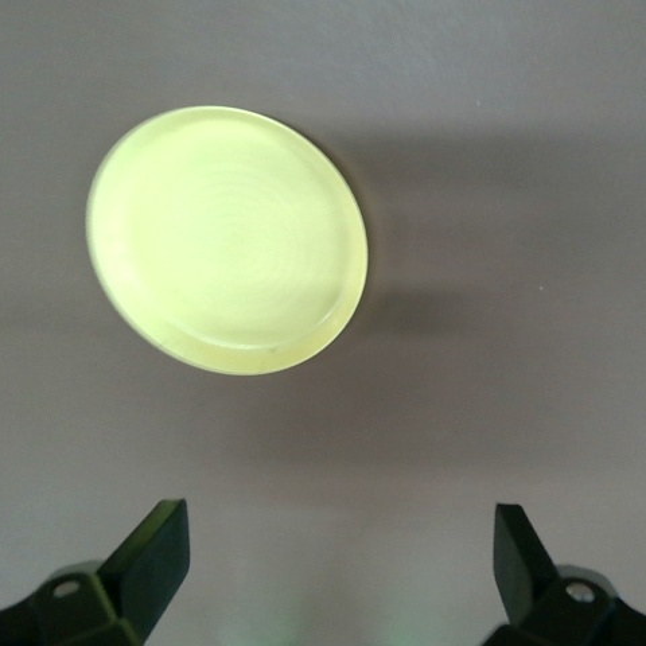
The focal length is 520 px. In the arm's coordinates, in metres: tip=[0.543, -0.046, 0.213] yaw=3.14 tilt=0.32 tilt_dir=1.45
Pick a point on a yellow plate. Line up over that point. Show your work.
Yellow plate: pixel (226, 238)
Going straight down, the gripper lands at: (373, 276)
Offset right in the image ≈ -0.101 m
Offset up in the image ≈ 0.029 m
Image right, in the arm's axes = (cos(yaw), sin(yaw)) = (cos(3.14), sin(3.14)) = (-1.000, 0.002)
Image up, in the arm's axes = (-sin(yaw), cos(yaw)) = (-0.002, -1.000)
Move = offset right × image right + offset up × image up = -0.101 × (-1.000, 0.002) + 0.029 × (-0.002, -1.000) = (0.101, -0.029) m
Goal = tip + move = (0.543, -0.046) + (0.101, -0.029) = (0.644, -0.075) m
Length of the move = √(0.101² + (-0.029)²) = 0.105 m
Lined up already (within 0.02 m)? 0.105 ≥ 0.02, so no
